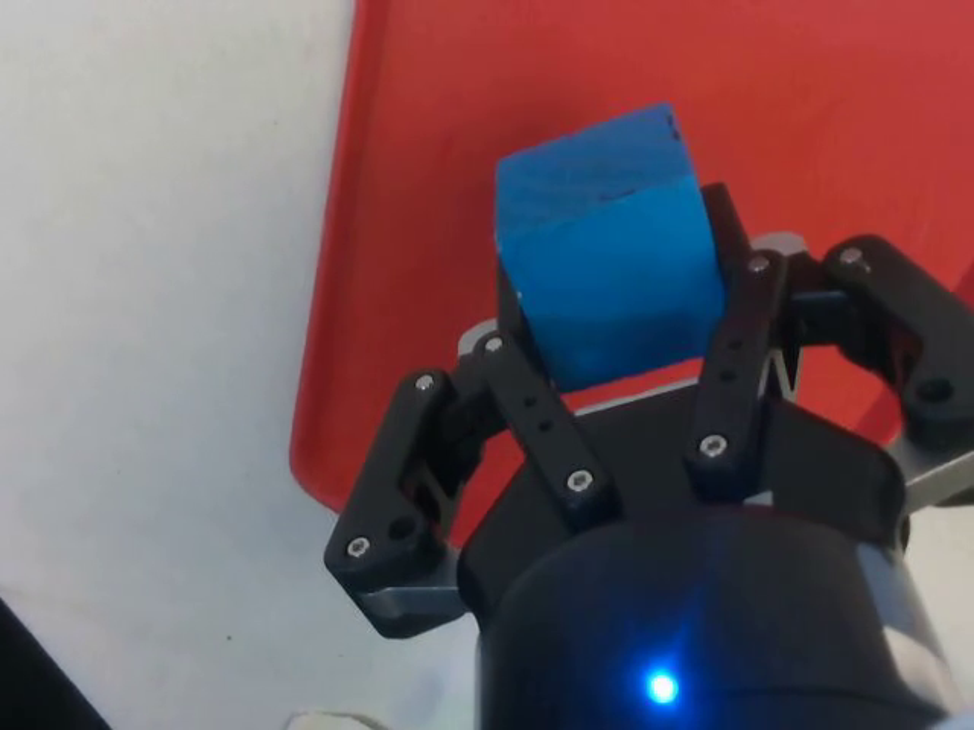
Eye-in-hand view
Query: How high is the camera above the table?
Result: It's 12.3 inches up.
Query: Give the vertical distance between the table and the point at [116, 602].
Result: It's 0.0 inches up.
